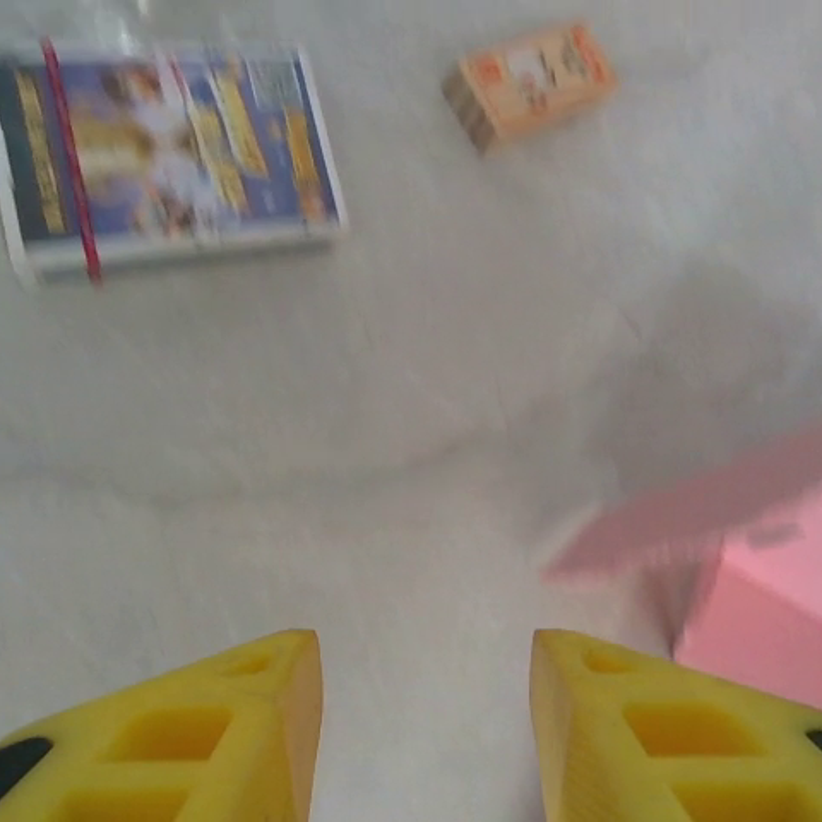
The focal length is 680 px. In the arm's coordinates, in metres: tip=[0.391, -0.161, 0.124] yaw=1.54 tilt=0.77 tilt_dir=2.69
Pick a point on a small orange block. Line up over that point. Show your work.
Small orange block: pixel (528, 81)
Where the gripper would land: (288, 622)
Offset right in the image: about 0.071 m
Offset up in the image: about 0.177 m
Image right, in the arm's axes = (cos(yaw), sin(yaw)) = (cos(1.54), sin(1.54)) = (0.031, 1.000)
Image up, in the arm's axes = (-sin(yaw), cos(yaw)) = (-1.000, 0.031)
Move = offset right * image right + offset up * image up = 0.071 * (0.031, 1.000) + 0.177 * (-1.000, 0.031) = (-0.175, 0.076) m
Target = tip + move = (0.391, -0.161) + (-0.175, 0.076) = (0.216, -0.085) m
Length of the move = sqrt((-0.175)^2 + 0.076^2) = 0.191 m
Lined up to begin with (within 0.02 m)? 0.191 >= 0.02, so no
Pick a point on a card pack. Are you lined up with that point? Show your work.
Card pack: pixel (156, 151)
Where the gripper would land: (288, 622)
Offset right in the image: about -0.044 m
Offset up in the image: about 0.124 m
Image right, in the arm's axes = (cos(yaw), sin(yaw)) = (cos(1.54), sin(1.54)) = (0.031, 1.000)
Image up, in the arm's axes = (-sin(yaw), cos(yaw)) = (-1.000, 0.031)
Move = offset right * image right + offset up * image up = -0.044 * (0.031, 1.000) + 0.124 * (-1.000, 0.031) = (-0.125, -0.040) m
Target = tip + move = (0.391, -0.161) + (-0.125, -0.040) = (0.266, -0.201) m
Length of the move = sqrt((-0.125)^2 + (-0.040)^2) = 0.131 m
Lined up (within 0.02 m)? 0.131 >= 0.02, so no
